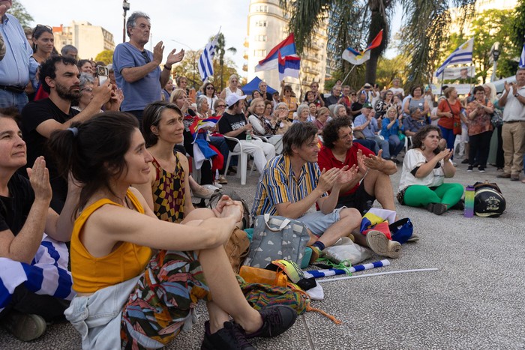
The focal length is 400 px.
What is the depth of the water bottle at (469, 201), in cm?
505.5
